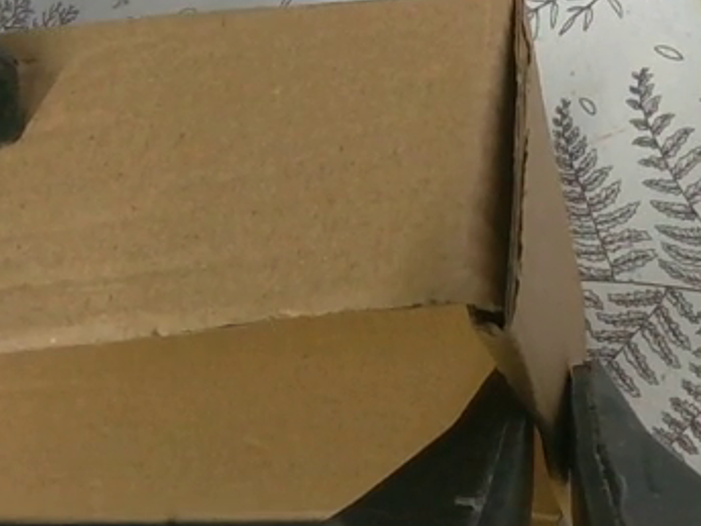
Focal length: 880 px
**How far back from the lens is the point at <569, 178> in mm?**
196

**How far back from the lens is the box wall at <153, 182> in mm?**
120

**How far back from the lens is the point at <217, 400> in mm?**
192

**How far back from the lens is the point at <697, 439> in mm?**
173

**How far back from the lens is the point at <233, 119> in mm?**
121

